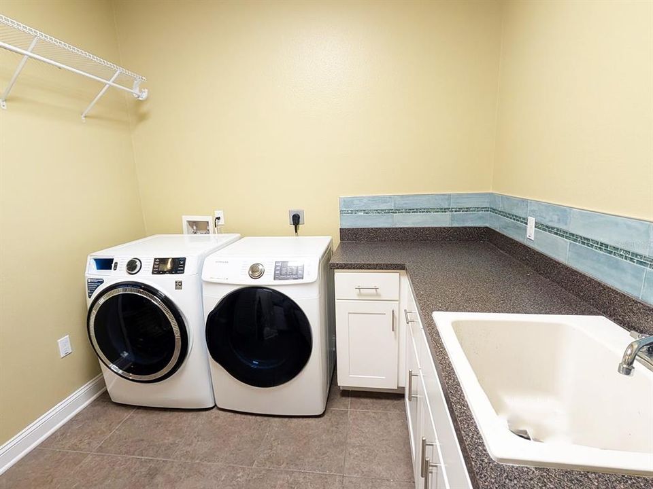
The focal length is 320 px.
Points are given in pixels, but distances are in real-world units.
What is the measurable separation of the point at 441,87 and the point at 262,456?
7.34ft

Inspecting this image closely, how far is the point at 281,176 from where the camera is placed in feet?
7.11

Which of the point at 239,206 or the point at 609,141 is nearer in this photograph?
the point at 609,141

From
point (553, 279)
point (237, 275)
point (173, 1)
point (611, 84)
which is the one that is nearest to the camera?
point (611, 84)

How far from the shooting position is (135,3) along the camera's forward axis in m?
2.07

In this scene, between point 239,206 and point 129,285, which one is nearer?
point 129,285

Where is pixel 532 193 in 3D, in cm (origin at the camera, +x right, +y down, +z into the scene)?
(96, -24, 148)

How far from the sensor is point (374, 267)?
163 cm

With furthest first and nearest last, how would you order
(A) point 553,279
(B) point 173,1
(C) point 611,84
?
1. (B) point 173,1
2. (A) point 553,279
3. (C) point 611,84

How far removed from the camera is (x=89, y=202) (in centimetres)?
194

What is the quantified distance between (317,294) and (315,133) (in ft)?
3.58

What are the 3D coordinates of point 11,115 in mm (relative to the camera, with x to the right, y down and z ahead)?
(-1509, -622, 1526)

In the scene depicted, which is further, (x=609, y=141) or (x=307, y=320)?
(x=307, y=320)

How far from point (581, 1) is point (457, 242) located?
125 cm

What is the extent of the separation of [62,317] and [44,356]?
208 mm

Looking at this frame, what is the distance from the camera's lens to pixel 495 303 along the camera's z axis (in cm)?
107

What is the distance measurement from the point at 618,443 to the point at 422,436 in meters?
0.51

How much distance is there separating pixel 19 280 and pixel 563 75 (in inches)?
101

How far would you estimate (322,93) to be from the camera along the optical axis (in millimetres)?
2010

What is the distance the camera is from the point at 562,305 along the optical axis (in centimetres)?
105

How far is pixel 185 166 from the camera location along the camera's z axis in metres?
2.25

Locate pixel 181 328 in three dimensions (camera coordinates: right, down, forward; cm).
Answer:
(-75, 44, 165)

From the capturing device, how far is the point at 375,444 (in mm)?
1562
